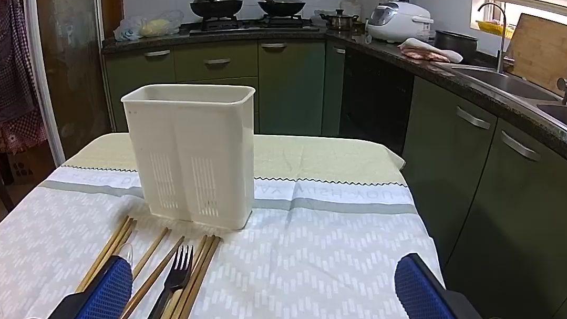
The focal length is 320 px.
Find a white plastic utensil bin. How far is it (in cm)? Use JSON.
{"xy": [190, 133], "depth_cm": 32.2}
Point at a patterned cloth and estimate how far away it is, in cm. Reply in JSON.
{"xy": [21, 131], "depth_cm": 114.1}
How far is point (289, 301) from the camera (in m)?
0.28
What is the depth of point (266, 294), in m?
0.29
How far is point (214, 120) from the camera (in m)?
0.31
